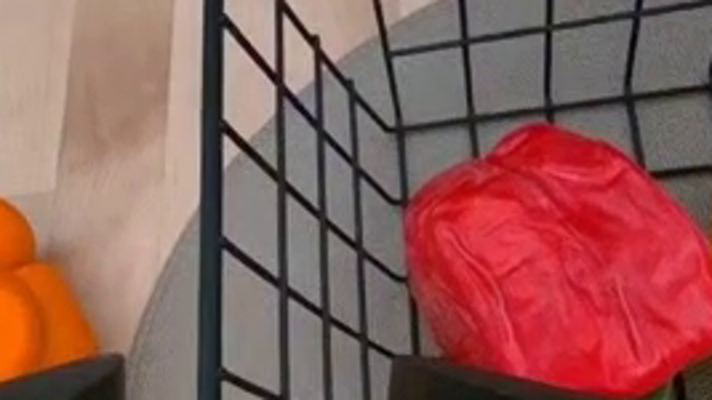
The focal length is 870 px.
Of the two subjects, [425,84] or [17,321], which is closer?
[17,321]

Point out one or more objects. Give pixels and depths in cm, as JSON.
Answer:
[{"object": "red pepper", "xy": [569, 262], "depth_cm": 22.9}]

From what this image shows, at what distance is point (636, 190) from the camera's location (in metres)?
0.24

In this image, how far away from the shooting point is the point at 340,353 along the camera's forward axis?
297 mm

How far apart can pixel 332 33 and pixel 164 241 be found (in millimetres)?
107

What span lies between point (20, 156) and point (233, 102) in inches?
3.80

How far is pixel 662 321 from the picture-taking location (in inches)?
8.90

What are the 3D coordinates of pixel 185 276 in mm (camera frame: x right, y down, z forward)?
(-64, 28, 319)

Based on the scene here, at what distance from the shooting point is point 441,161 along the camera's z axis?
321mm

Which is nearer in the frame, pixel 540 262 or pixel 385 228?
pixel 540 262

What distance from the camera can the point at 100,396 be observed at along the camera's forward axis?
0.279ft

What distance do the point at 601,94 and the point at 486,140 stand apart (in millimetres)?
40

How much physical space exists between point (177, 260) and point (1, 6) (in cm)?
16.7

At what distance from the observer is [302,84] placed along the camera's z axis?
34.7 cm

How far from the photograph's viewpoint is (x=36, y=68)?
374mm

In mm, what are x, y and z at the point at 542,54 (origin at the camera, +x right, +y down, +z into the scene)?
(64, -51, 330)

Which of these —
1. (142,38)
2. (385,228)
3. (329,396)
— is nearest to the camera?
(329,396)

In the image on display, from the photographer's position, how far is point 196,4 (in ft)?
1.22
